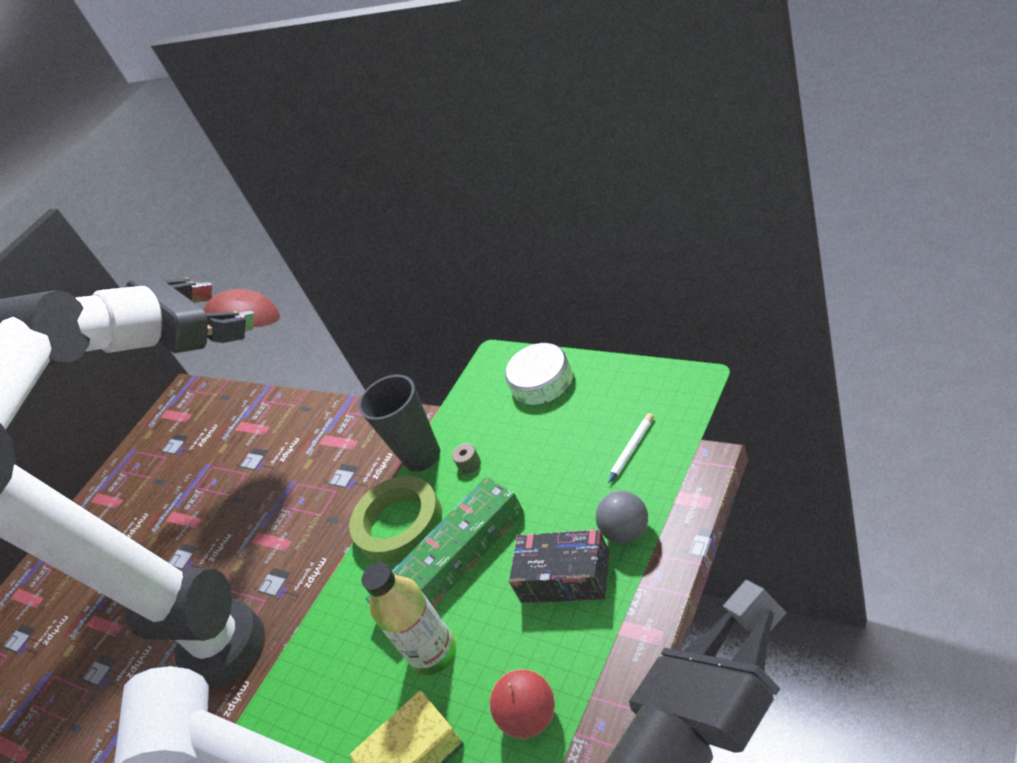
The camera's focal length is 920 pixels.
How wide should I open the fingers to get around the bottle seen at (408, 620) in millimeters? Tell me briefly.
52 mm or so.
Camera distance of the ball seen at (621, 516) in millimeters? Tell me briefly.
Its depth is about 959 mm.
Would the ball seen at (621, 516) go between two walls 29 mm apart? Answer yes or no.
No
